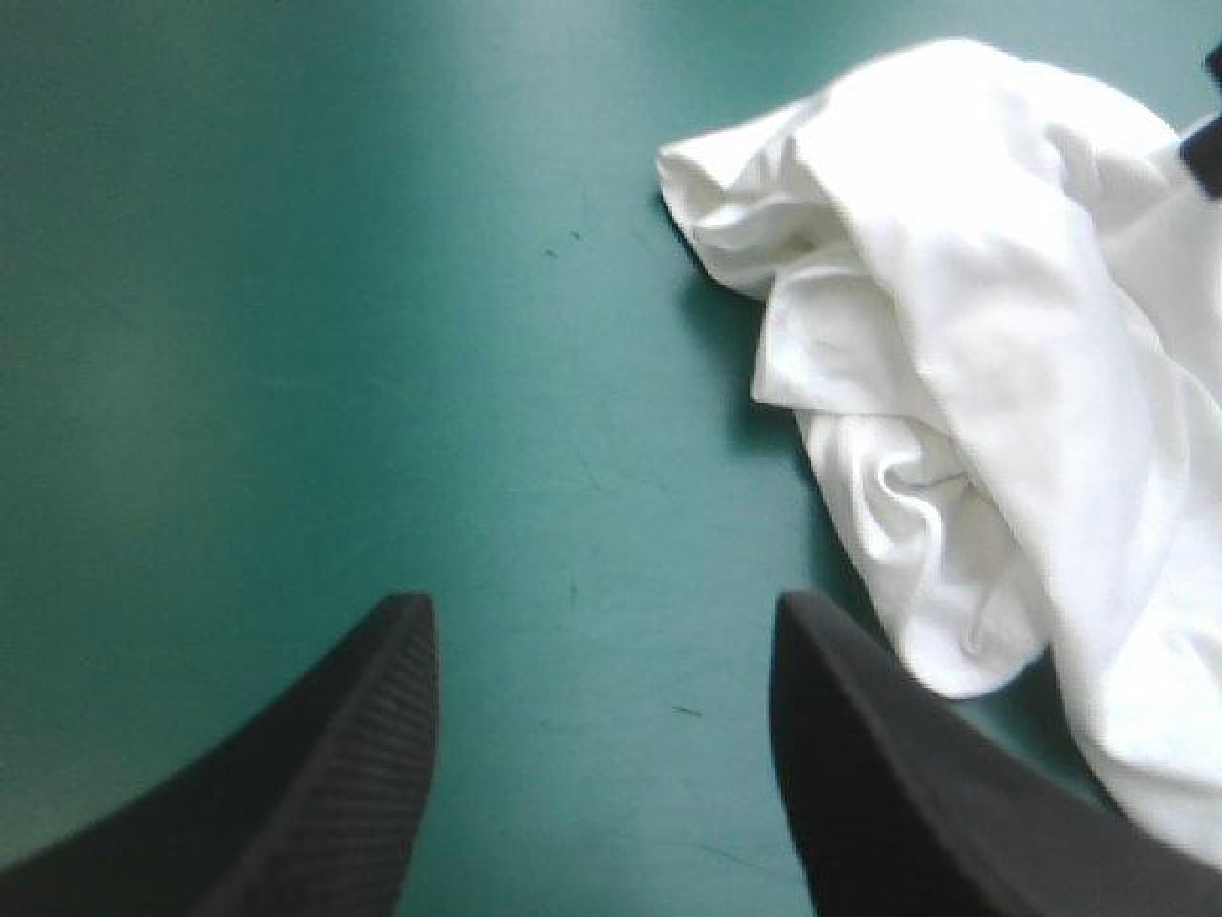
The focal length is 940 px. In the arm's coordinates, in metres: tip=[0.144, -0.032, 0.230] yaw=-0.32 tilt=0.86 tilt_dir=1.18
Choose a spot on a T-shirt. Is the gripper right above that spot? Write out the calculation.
T-shirt: at (995, 344)
Where the gripper would land: (569, 804)
Offset right in the image ≈ 0.126 m
Offset up in the image ≈ 0.122 m
Image right, in the arm's axes = (cos(yaw), sin(yaw)) = (cos(-0.32), sin(-0.32)) = (0.949, -0.315)
Image up, in the arm's axes = (-sin(yaw), cos(yaw)) = (0.315, 0.949)
Move = offset right × image right + offset up × image up = 0.126 × (0.949, -0.315) + 0.122 × (0.315, 0.949) = (0.158, 0.076) m
Goal = tip + move = (0.144, -0.032) + (0.158, 0.076) = (0.302, 0.044) m
Distance to move = √(0.158² + 0.076²) = 0.175 m
Lined up (within 0.02 m)? 0.175 ≥ 0.02, so no
